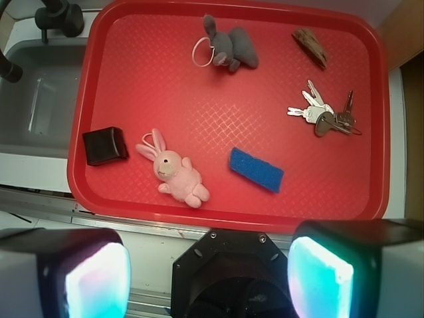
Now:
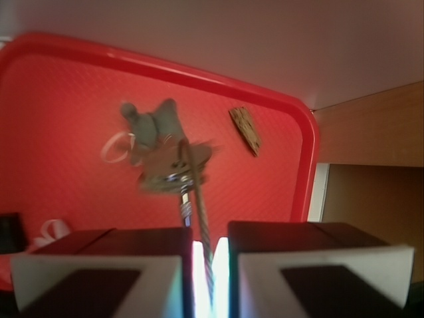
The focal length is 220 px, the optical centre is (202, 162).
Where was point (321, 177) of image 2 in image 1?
[397, 91]
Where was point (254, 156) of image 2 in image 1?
[323, 68]
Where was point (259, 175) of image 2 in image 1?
[331, 89]
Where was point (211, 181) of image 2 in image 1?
[284, 96]
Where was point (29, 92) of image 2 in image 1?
[130, 41]
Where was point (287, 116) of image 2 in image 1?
[348, 34]
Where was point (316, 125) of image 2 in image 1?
[378, 36]
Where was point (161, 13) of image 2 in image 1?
out of view
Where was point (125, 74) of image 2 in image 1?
[200, 17]
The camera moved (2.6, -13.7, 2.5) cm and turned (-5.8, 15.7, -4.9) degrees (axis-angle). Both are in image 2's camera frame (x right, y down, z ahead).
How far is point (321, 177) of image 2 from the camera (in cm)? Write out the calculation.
Match in image 1: (397, 91)
Lens distortion: too large to triangulate
Estimated depth ≈ 32.3 cm
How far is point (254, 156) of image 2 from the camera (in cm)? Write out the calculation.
Match in image 1: (323, 68)
Lens distortion: too large to triangulate
Estimated depth ≈ 28.9 cm
